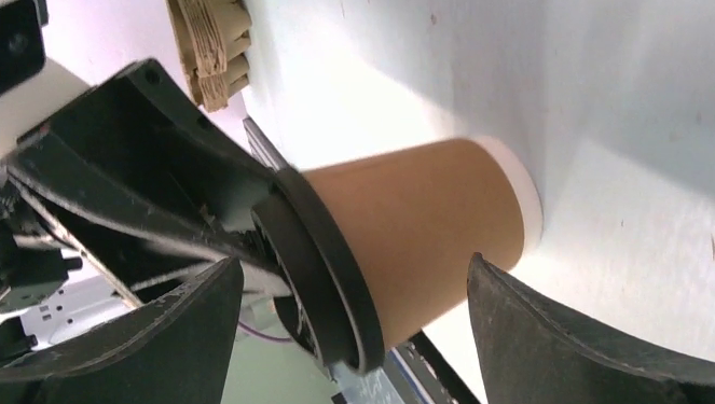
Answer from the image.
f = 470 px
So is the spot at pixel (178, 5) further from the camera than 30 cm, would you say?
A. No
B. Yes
B
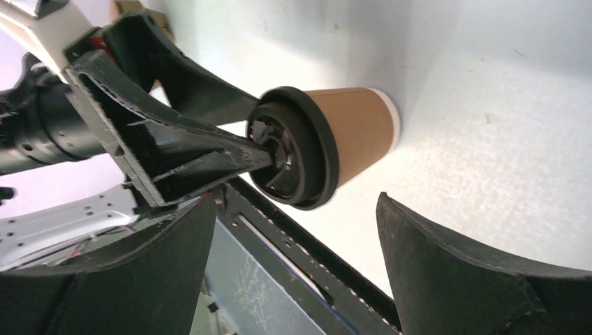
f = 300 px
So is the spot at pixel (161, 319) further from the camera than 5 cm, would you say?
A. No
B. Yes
B
